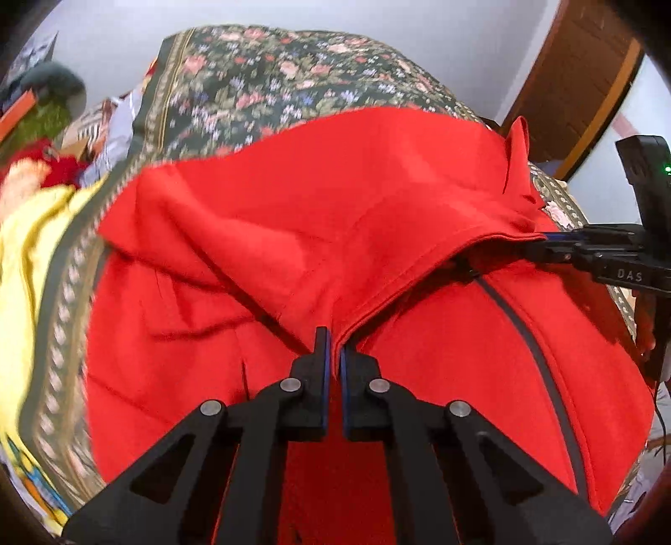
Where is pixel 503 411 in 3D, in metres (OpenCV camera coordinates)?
(0.085, 0.071, 0.096)

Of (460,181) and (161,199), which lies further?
(460,181)

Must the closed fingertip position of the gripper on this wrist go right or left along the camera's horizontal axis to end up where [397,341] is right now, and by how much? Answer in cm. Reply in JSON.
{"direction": "right", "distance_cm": 3.2}

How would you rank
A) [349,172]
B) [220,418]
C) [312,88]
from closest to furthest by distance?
1. [220,418]
2. [349,172]
3. [312,88]

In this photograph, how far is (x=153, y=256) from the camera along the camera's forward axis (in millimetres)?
156

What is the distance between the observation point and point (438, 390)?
0.11m

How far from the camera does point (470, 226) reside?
12.2 cm

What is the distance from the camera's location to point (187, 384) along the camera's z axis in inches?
4.88

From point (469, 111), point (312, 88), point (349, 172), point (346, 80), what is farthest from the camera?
point (469, 111)

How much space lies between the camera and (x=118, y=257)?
0.511ft

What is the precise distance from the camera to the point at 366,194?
0.634ft

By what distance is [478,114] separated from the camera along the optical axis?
63.41 inches

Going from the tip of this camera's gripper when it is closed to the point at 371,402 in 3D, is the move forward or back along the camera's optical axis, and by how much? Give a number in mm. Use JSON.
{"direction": "back", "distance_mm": 54}

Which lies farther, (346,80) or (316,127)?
(346,80)

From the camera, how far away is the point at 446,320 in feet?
0.42

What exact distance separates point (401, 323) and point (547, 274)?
0.456 feet

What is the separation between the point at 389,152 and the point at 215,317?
187 mm

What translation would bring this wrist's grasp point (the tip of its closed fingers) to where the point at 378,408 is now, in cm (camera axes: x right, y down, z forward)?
(1.4, 1.0, -5.7)

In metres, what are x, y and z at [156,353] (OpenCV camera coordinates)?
(-0.110, 0.051, 0.124)

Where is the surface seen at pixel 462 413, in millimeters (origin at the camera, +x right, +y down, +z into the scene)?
(39, 44, 63)

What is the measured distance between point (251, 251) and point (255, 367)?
7.3cm

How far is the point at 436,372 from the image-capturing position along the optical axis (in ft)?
0.37

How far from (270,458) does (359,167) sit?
20.4 cm

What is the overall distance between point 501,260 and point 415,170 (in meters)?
0.10

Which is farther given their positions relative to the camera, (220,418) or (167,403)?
(167,403)

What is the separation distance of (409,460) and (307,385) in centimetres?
4.5

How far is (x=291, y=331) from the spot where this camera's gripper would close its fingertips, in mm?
29
